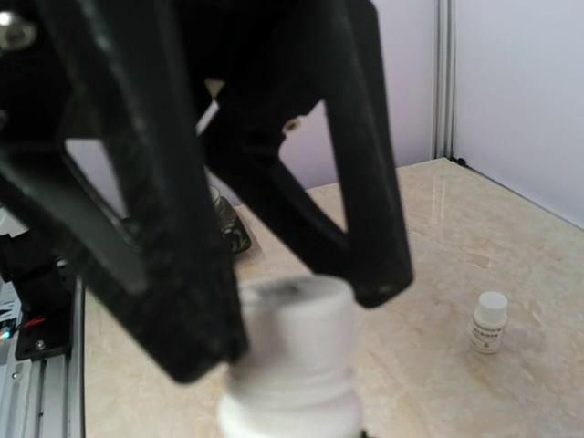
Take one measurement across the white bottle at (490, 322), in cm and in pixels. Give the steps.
Actual span: about 3.3 cm
Endpoints: (472, 319), (505, 325)
Span in the image = sqrt((505 - 472)^2 + (325 - 319)^2) = 34 px
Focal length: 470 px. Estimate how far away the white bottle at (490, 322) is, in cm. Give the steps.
Distance from the camera = focal length * actual span / span in the image = 470 * 3.3 / 34 = 45.6 cm
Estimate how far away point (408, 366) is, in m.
0.45
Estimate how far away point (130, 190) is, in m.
0.06
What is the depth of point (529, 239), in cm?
63.0
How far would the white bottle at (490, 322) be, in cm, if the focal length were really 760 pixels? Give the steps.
Distance from the camera = focal length * actual span / span in the image = 760 * 3.3 / 34 = 73.8 cm
